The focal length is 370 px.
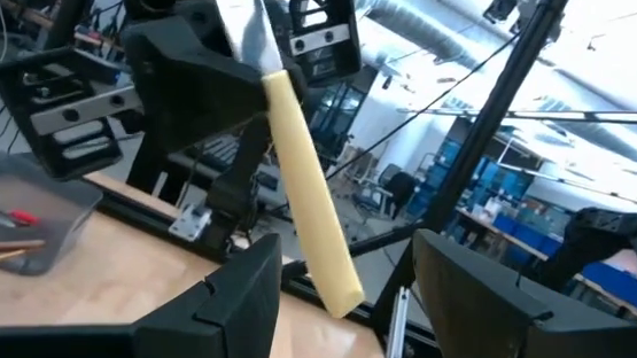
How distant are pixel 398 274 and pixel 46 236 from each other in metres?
0.574

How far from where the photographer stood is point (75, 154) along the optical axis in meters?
0.177

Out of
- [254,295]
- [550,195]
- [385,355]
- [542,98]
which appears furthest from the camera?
[550,195]

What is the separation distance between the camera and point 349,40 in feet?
0.741

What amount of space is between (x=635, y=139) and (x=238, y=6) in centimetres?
559.7

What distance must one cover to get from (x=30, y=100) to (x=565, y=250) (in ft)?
2.529

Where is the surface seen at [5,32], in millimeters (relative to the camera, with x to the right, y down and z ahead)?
(-3380, -1577, 3886)

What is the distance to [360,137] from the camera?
191.70 inches

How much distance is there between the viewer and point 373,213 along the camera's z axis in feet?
16.449

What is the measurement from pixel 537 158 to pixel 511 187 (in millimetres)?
494

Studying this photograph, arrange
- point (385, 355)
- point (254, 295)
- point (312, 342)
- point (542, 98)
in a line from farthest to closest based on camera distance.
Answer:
point (542, 98) → point (385, 355) → point (312, 342) → point (254, 295)

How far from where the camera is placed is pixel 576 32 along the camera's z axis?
11.560ft

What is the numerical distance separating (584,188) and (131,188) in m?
5.359

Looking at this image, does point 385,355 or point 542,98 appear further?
point 542,98

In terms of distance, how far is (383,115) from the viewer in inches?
191.68

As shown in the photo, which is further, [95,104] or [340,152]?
[340,152]

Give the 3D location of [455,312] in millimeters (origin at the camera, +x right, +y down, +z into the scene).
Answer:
(30, 29, 82)

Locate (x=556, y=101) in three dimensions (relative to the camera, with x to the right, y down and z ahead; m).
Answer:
(2.607, -0.851, 4.101)

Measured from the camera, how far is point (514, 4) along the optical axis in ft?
11.115

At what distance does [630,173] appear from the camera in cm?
446.6

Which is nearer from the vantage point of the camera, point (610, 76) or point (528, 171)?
point (610, 76)

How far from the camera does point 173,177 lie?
3.275ft

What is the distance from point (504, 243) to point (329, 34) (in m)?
4.825
